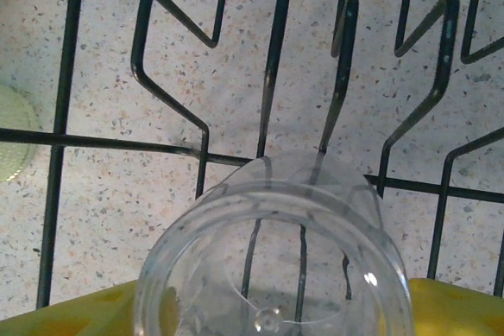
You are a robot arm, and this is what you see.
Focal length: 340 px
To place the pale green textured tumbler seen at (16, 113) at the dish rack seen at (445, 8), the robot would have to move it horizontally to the right in the image.
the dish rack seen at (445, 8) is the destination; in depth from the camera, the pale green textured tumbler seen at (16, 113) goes closer
